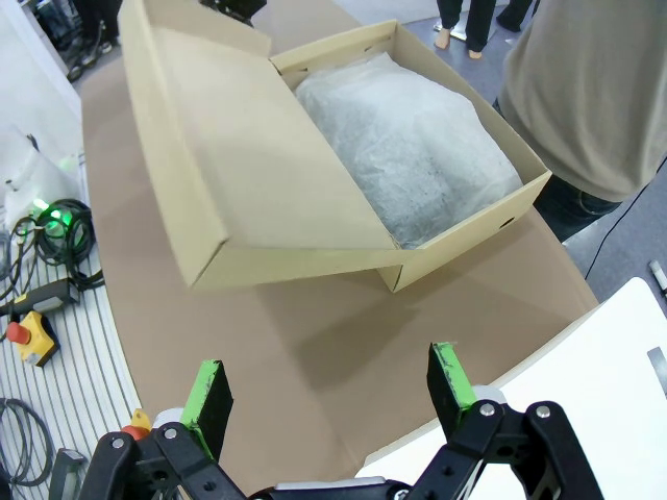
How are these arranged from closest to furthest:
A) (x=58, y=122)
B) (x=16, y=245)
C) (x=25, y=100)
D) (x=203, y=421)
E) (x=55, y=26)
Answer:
(x=203, y=421) < (x=16, y=245) < (x=25, y=100) < (x=58, y=122) < (x=55, y=26)

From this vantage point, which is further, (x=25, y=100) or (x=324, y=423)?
(x=25, y=100)

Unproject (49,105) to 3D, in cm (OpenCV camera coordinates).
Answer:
(-135.9, -72.7, 132.5)

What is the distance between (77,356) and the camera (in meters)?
0.573

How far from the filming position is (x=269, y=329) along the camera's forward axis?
44.4 centimetres

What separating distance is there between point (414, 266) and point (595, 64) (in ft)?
1.380

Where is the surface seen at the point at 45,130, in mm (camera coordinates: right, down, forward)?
(-1434, -631, 1402)

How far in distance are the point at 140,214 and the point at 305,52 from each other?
342 mm

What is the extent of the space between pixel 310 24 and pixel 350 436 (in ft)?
2.441

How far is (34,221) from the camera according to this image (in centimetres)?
60.0

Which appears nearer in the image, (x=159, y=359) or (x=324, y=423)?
(x=324, y=423)

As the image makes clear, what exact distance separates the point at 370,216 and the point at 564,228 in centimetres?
58.4

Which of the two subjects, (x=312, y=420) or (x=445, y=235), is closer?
(x=445, y=235)

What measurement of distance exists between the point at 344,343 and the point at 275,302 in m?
0.098

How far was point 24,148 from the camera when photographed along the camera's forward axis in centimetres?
54.7

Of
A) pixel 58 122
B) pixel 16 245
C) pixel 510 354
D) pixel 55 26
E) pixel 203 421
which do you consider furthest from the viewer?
pixel 55 26

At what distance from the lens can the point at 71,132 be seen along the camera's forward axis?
153.4cm

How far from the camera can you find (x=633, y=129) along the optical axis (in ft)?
1.373

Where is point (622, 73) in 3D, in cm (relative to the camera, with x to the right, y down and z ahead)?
(41.0, -26.1, 37.2)

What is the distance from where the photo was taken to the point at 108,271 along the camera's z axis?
49.1cm

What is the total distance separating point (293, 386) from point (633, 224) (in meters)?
1.786

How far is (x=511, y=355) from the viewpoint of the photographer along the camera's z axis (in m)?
0.413

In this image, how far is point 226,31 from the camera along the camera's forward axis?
0.377 meters
